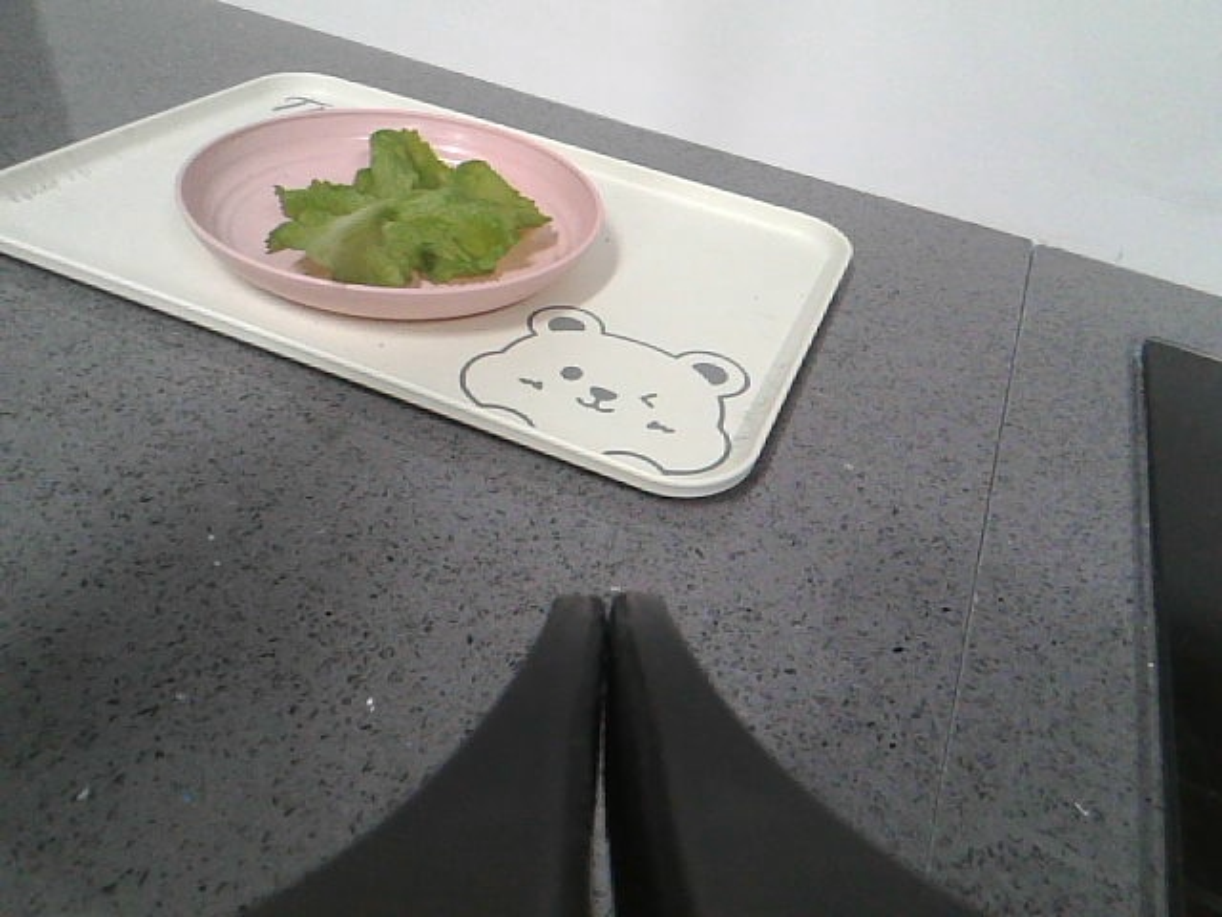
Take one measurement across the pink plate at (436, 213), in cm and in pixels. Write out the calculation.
Real size: about 19.2 cm
Edges: (186, 213), (602, 213)
Size in the image = 602 - 186 = 416 px
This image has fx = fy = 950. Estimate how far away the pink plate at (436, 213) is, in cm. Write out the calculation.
Depth = focal length * real size / size in the image = 950 * 19.2 / 416 = 43.8 cm
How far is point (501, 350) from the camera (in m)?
0.409
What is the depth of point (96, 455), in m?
0.323
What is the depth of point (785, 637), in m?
0.305
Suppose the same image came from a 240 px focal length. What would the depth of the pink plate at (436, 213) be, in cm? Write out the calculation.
Depth = focal length * real size / size in the image = 240 * 19.2 / 416 = 11.1 cm
